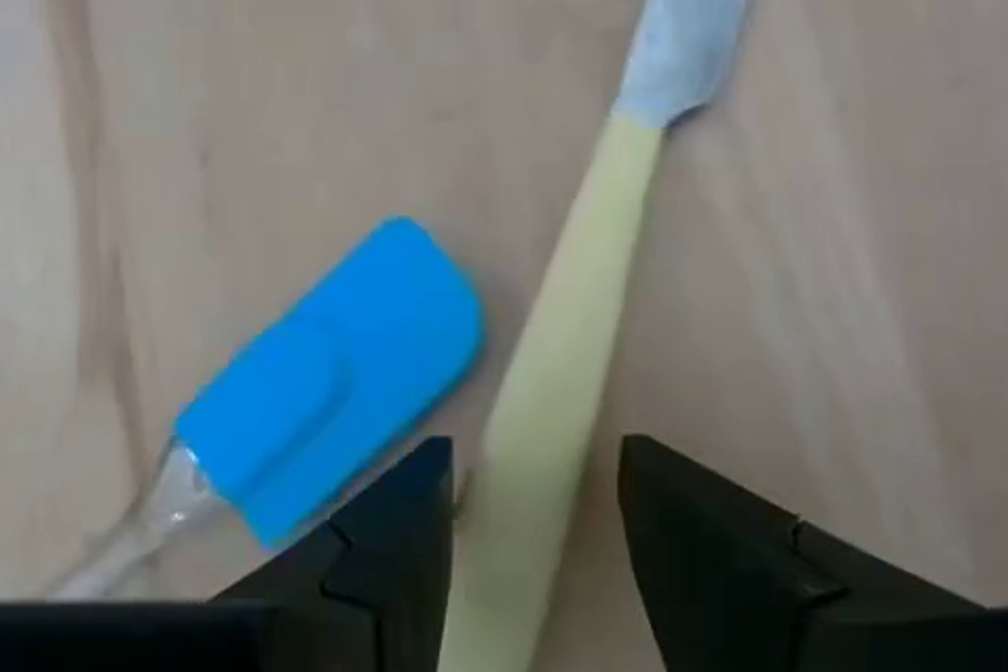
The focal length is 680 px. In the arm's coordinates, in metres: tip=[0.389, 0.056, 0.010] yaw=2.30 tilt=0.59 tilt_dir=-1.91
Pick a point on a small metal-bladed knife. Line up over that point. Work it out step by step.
Small metal-bladed knife: pixel (561, 417)
Where the gripper would land: (539, 463)
Offset right in the image ≈ 0.003 m
Offset up in the image ≈ 0.008 m
Image right, in the arm's axes = (cos(yaw), sin(yaw)) = (cos(2.30), sin(2.30)) = (-0.666, 0.746)
Image up, in the arm's axes = (-sin(yaw), cos(yaw)) = (-0.746, -0.666)
Move = offset right * image right + offset up * image up = 0.003 * (-0.666, 0.746) + 0.008 * (-0.746, -0.666) = (-0.008, -0.003) m
Target = tip + move = (0.389, 0.056) + (-0.008, -0.003) = (0.381, 0.053) m
Length of the move = sqrt((-0.008)^2 + (-0.003)^2) = 0.009 m
Lined up already (within 0.02 m)? 0.009 < 0.02, so yes
